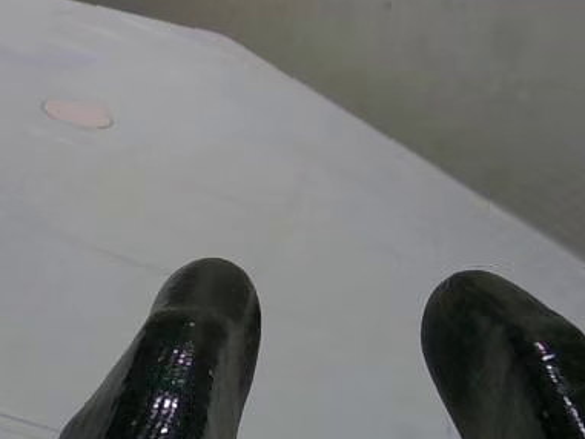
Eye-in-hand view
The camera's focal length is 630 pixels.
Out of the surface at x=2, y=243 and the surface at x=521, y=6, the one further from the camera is the surface at x=521, y=6.
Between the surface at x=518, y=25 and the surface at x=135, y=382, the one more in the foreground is the surface at x=135, y=382.
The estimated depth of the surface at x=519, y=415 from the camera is 2.7in.
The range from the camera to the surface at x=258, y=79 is 30.1in.
